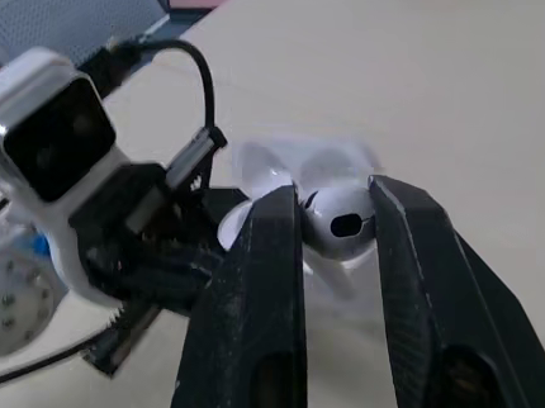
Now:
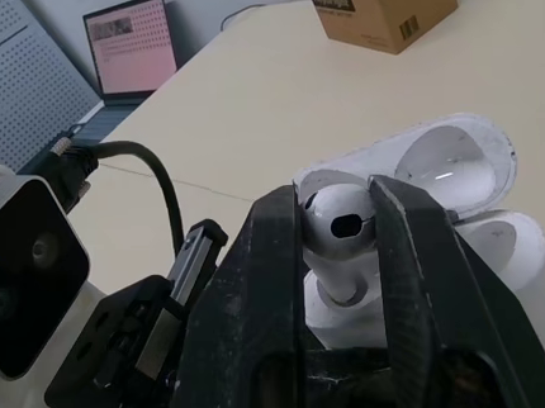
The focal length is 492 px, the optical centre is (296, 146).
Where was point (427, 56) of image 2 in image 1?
out of view
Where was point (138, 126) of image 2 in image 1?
[201, 36]
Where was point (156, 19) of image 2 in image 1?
out of view
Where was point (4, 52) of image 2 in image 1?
out of view
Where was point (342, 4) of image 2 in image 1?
out of view
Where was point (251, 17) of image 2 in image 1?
out of view
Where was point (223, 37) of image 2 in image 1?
out of view
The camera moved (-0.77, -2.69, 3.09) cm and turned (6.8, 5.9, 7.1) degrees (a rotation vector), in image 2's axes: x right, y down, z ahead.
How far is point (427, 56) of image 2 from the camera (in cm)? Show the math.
Match in image 1: out of view, so can't triangulate
Depth by eye ≈ 53.1 cm
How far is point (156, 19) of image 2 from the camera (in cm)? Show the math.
Match in image 1: out of view, so can't triangulate
Depth by eye ≈ 101.1 cm
